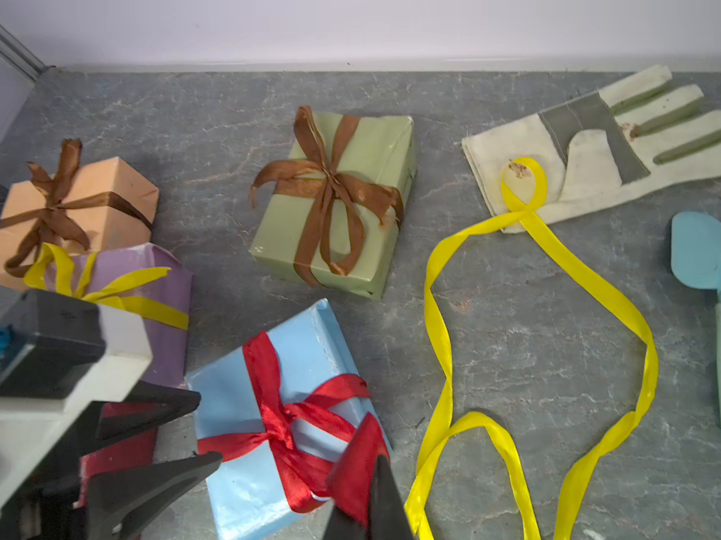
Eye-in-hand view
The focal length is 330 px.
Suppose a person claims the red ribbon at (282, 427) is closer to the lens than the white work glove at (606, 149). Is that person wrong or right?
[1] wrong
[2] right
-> 2
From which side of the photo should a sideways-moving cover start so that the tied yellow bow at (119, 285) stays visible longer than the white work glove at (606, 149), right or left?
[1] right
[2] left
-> 1
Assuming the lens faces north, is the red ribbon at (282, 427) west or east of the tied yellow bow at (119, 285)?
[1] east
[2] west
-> 1
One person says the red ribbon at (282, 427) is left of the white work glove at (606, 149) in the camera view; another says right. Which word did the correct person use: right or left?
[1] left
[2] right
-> 1
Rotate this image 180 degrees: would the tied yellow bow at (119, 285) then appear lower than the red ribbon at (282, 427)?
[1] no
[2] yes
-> 2
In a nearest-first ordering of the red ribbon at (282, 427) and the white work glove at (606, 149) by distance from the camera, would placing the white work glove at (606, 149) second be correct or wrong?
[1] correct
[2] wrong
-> 1
